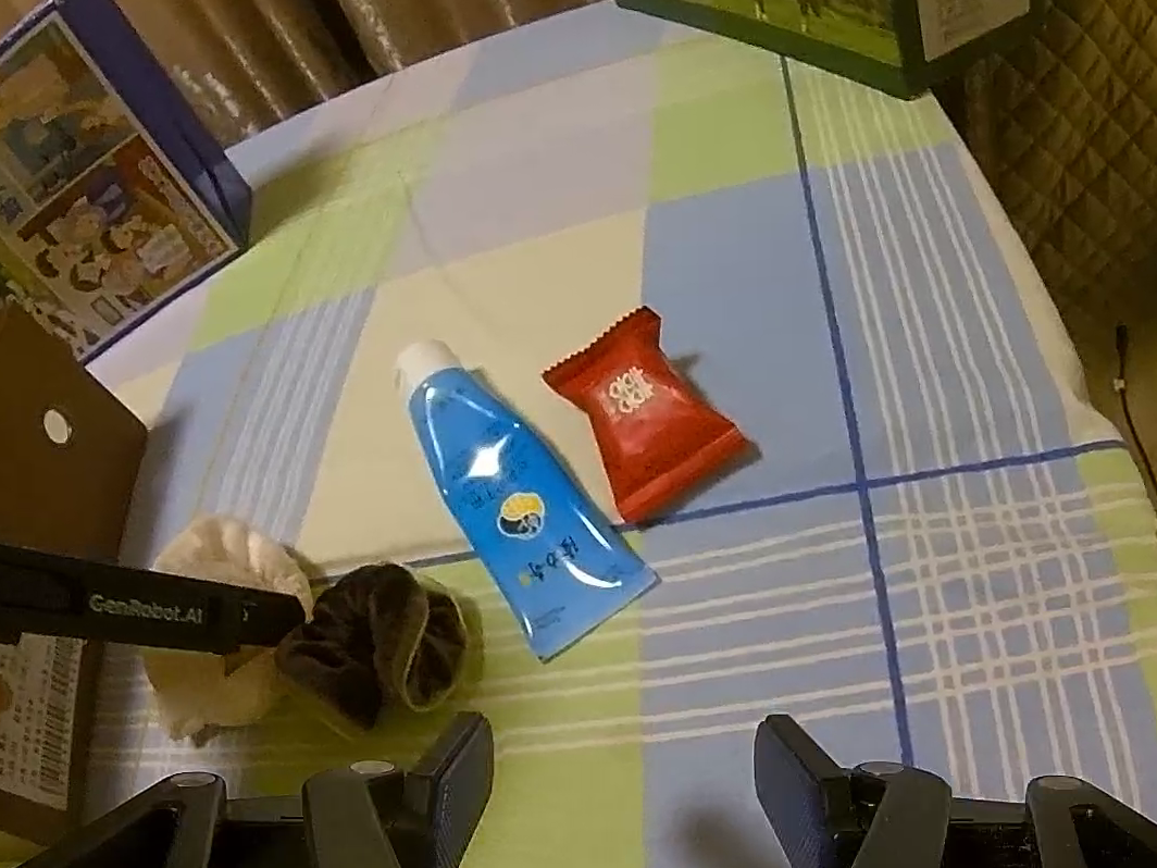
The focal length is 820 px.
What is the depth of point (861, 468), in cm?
26.1
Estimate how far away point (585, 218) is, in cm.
37.6
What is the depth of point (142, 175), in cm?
40.8
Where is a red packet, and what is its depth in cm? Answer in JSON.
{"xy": [664, 439], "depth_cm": 27.1}
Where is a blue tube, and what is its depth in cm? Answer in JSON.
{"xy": [556, 557], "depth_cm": 27.8}
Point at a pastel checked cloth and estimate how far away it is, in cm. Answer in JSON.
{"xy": [936, 572], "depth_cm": 23.5}
